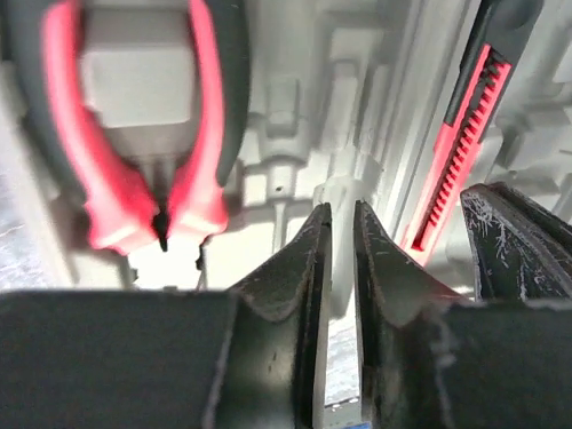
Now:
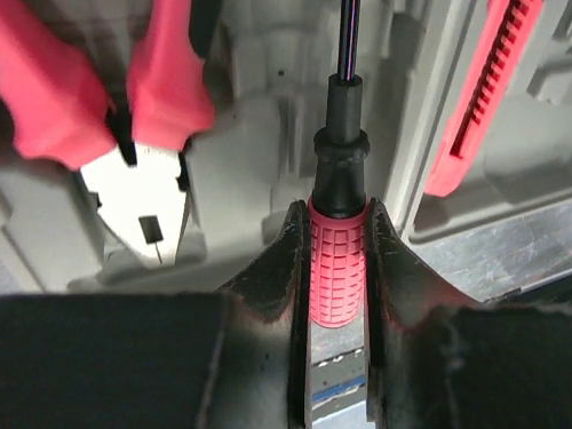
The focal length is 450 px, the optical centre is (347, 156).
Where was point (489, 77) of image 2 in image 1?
[441, 193]
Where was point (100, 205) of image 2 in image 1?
[136, 278]
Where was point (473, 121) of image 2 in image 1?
[430, 223]
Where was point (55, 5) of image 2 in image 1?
[129, 147]
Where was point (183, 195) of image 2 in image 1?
[199, 272]
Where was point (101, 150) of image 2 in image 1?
[145, 242]
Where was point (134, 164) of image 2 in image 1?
[166, 250]
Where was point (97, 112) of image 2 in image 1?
[147, 219]
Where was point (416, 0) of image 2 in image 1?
[378, 148]
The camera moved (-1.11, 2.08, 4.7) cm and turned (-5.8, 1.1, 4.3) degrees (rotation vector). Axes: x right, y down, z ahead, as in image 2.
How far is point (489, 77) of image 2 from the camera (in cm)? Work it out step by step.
Same point in image 1: (441, 193)
Lens distortion: small
With the camera's turn undone = (441, 193) rotated by (5.8, -1.1, -4.3) degrees = (433, 141)
Parallax in y = 141 − 77 = 64 px
Pixels from centre = 141 − 156 = -15 px
Depth = (focal length × move down − pixels from centre × move ahead) ÷ parallax = (450 × 2.08 − (-15) × 4.7) ÷ 64 = (936 − (-70.5)) ÷ 64 = 1006.5 ÷ 64 = 15.7 cm
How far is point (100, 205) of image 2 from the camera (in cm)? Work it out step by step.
Same point in image 1: (136, 278)
Lens distortion: small
With the camera's turn undone = (136, 278) rotated by (5.8, -1.1, -4.3) degrees = (138, 247)
Parallax in y = 247 − 205 = 42 px
Pixels from centre = 247 − 156 = 91 px
Depth = (focal length × move down − pixels from centre × move ahead) ÷ parallax = (450 × 2.08 − 91 × 4.7) ÷ 42 = (936 − 427.7) ÷ 42 = 508.3 ÷ 42 = 12.1 cm
